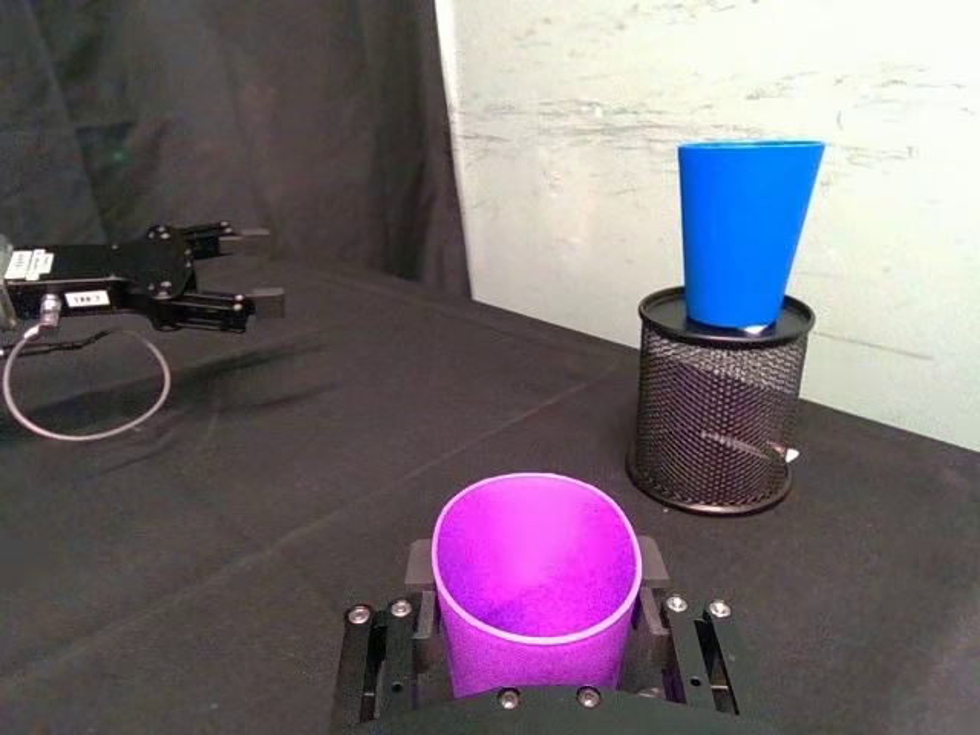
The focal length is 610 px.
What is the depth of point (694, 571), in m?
0.275
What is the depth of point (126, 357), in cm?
55.5
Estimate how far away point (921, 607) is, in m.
0.249
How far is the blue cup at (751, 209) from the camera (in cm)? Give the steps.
Actual span ~ 8.4 cm
Endpoints: (751, 141), (751, 326)
Span in the image = 326 - 141 = 185 px
Distance from the camera = focal length * actual span / span in the image = 610 * 8.4 / 185 = 27.7 cm
